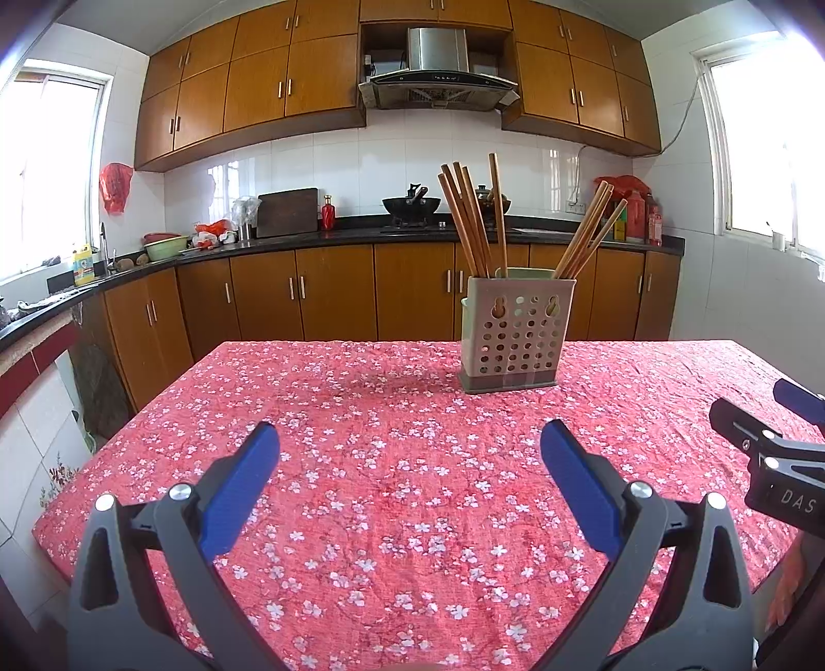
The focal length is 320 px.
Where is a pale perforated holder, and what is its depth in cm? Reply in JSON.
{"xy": [514, 327], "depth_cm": 35.7}
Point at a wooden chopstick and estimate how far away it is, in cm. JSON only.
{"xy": [471, 259], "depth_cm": 31.9}
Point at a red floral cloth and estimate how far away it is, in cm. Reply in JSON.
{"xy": [411, 525], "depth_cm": 20.6}
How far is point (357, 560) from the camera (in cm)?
17.4
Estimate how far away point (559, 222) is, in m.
1.952
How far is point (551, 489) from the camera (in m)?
0.228
